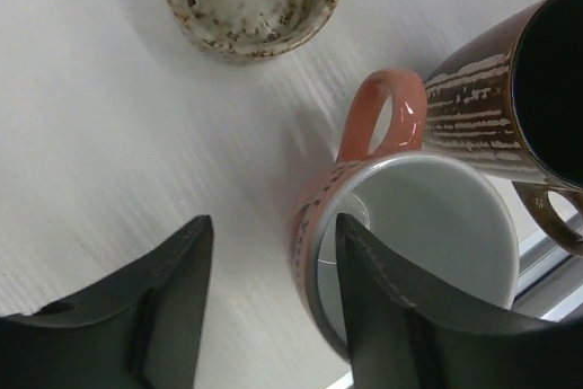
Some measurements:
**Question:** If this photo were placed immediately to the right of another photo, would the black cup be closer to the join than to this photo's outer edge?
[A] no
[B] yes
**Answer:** A

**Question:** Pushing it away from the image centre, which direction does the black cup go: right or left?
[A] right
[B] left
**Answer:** A

